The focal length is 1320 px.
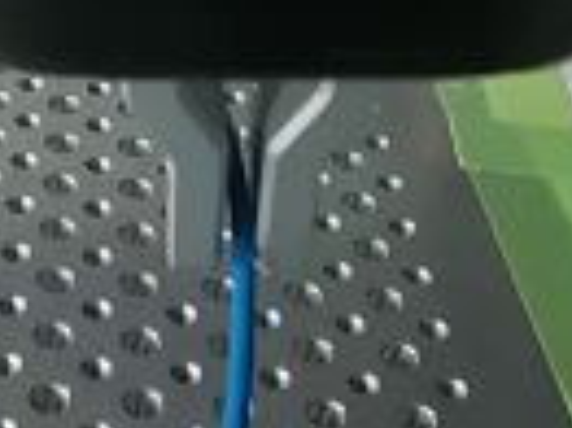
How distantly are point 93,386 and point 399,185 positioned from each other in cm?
11.9

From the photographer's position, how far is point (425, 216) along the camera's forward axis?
0.357 m

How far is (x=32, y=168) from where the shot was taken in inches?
13.64

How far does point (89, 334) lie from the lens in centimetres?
29.8

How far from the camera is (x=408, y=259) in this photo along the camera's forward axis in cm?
34.0

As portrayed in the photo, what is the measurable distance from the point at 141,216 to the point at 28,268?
0.121ft

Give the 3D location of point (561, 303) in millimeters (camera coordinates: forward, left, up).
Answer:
(336, -67, -22)

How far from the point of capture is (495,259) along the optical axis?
0.346 m

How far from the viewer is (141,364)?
0.293 m

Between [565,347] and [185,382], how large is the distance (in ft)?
0.300

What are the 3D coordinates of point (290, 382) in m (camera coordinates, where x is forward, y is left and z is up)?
(0.296, -0.001, -0.037)

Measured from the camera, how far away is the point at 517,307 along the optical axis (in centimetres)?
33.1

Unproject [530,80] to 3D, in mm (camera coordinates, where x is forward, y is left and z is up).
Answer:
(425, -76, 42)

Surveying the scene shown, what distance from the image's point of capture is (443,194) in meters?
0.366

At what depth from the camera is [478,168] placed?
38.0 cm
